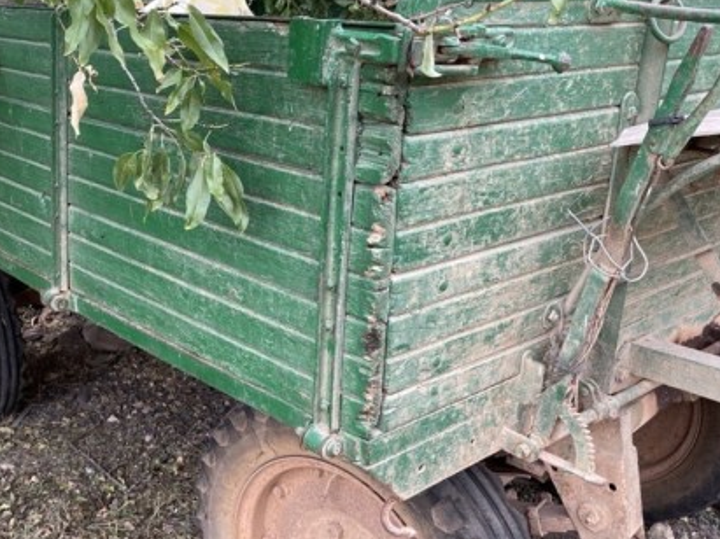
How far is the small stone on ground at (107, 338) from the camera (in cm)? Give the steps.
Edge pixels: (83, 327), (125, 351)
True span ≈ 21.5 cm
Span in the image = √((125 - 83)² + (351 - 327)²) = 48 px
Focal length ≈ 950 px
Depth = focal length × true span / span in the image = 950 × 21.5 / 48 = 425.5 cm
